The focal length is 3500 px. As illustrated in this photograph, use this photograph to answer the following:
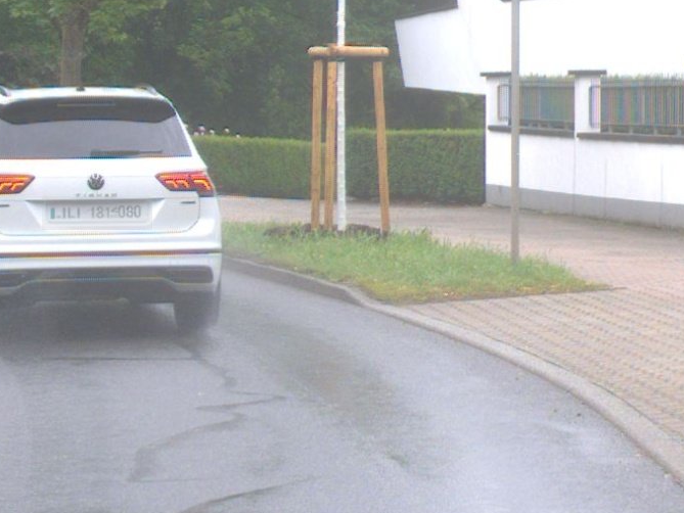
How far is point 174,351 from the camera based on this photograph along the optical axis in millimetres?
22022

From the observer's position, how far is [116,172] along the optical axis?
2203 centimetres

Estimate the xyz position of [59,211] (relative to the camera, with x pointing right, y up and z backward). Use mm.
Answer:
(-1772, 281, -21985)

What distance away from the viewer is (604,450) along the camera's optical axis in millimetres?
14982

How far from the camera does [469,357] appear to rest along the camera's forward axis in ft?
65.0

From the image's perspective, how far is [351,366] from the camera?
63.6ft

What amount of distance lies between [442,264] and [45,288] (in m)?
4.66

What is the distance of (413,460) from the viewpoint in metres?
14.6

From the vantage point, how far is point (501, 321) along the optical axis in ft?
73.1

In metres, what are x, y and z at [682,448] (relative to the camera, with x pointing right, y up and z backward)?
(1.46, -0.82, -15.07)

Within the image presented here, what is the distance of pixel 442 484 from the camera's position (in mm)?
13829

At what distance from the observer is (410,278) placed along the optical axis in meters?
25.6

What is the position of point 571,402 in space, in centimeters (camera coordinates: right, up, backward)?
(112, -71, -1714)

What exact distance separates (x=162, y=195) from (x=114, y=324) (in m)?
0.99
